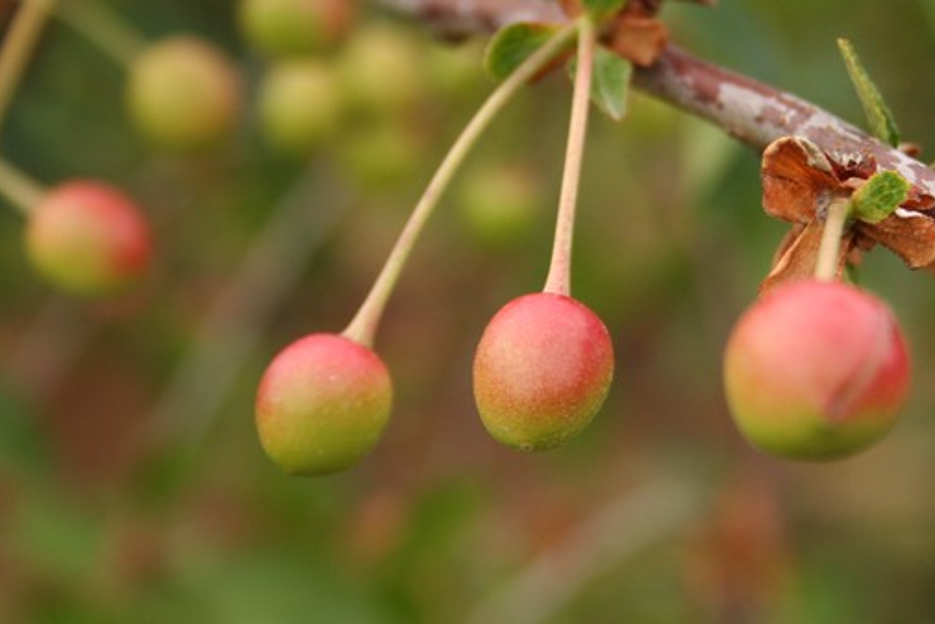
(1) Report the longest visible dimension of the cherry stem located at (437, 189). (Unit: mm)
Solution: 29 mm
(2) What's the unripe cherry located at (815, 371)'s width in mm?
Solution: 11 mm
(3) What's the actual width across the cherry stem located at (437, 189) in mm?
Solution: 1 mm
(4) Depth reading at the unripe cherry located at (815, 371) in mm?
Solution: 138 mm
